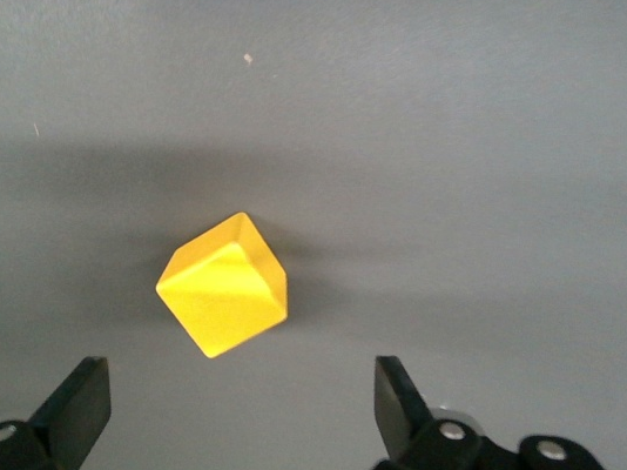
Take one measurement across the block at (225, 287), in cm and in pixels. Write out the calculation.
Real span ≈ 6.7 cm
Opposite edges: (176, 319), (275, 256)
Span in the image = sqrt((275 - 176)^2 + (319 - 256)^2) = 117 px
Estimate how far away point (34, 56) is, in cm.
24.6
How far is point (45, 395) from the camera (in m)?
0.309
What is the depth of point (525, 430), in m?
0.308
